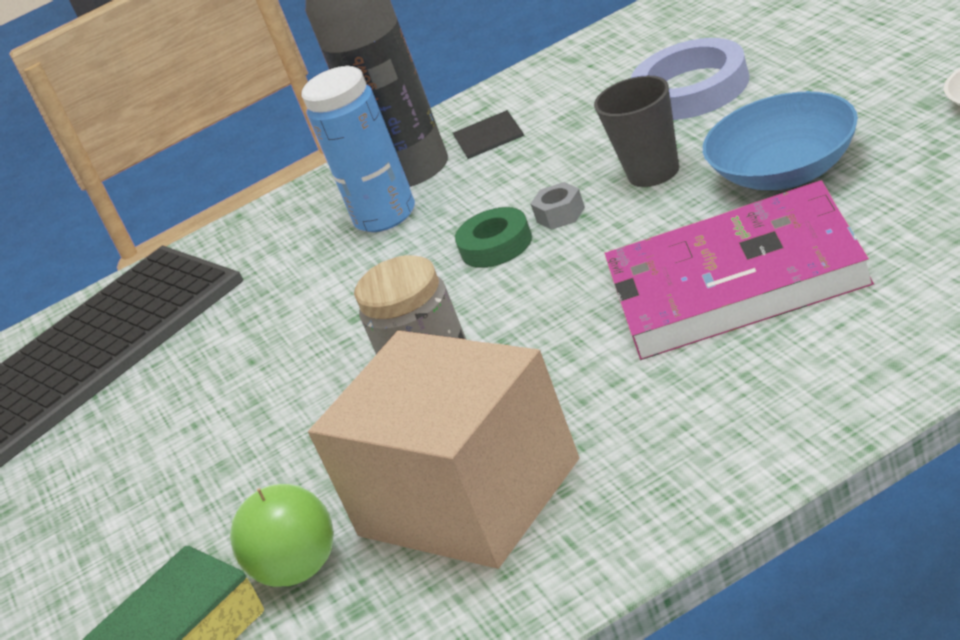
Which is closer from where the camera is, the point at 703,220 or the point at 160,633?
the point at 160,633

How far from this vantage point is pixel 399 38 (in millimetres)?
1492

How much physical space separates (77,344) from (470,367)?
0.517 metres

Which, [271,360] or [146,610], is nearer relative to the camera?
[146,610]

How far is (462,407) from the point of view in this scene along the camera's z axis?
1064 mm

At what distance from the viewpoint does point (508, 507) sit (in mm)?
1079

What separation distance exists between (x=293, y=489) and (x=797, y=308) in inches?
15.47

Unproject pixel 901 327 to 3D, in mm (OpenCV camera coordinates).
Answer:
(297, 5, 1151)

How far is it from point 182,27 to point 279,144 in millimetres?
1386

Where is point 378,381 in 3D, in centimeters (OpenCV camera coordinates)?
(-7.0, 4.2, 111.9)

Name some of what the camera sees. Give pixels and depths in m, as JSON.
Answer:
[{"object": "tile", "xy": [488, 134], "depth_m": 1.578}, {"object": "box", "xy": [447, 446], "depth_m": 1.035}]

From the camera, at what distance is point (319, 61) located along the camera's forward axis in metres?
4.325

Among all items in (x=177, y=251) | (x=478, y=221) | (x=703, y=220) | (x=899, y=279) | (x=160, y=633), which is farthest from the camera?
(x=177, y=251)

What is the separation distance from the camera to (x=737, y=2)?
1651 millimetres

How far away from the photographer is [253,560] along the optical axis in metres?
1.097

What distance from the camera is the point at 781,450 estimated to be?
1086 mm

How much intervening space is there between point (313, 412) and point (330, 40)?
0.370m

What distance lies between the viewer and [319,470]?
122.9 centimetres
